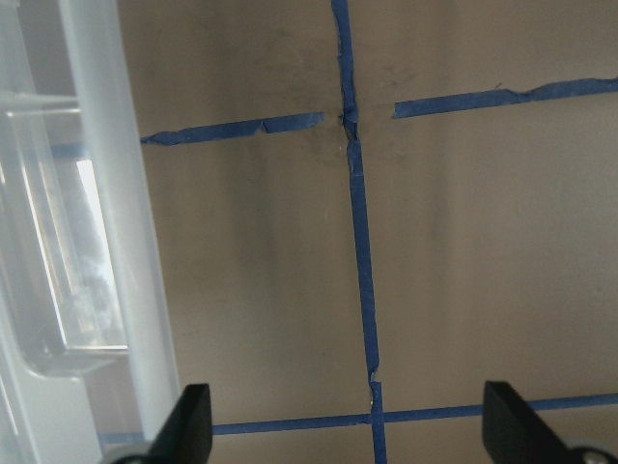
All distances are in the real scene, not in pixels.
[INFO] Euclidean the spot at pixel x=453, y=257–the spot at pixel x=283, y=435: 20 cm
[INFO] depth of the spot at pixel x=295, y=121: 30 cm
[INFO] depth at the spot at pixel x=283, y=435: 37 cm
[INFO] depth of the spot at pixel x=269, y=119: 30 cm
